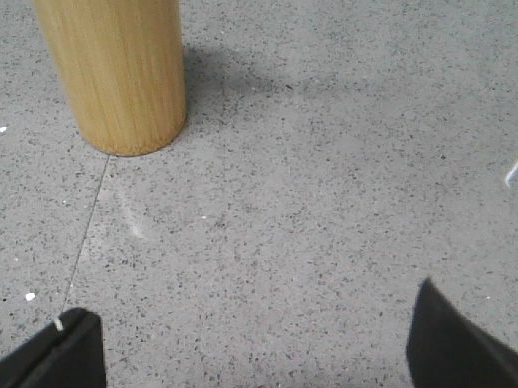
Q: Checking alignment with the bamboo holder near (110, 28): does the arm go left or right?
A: left
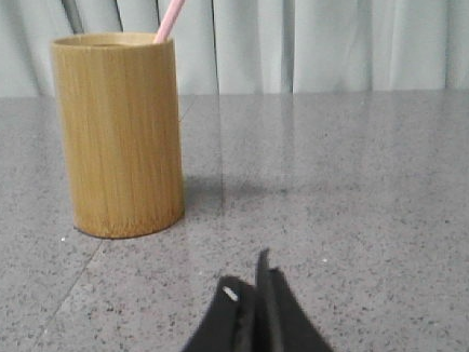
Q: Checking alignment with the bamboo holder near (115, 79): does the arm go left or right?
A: left
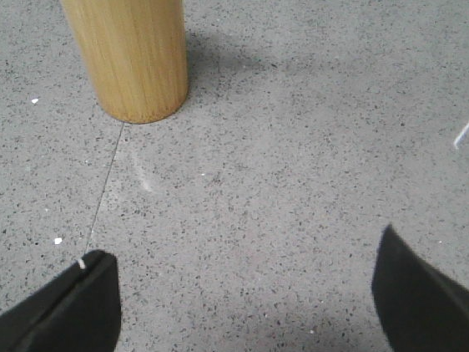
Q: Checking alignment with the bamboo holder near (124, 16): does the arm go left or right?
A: left
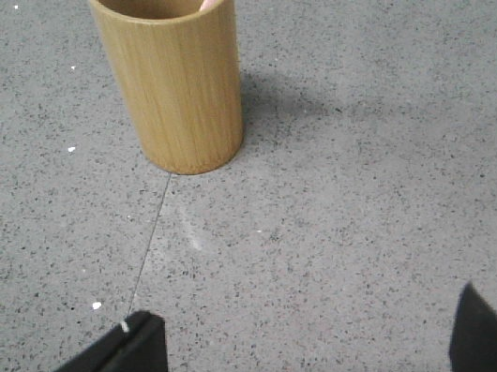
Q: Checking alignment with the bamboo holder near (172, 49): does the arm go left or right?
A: left
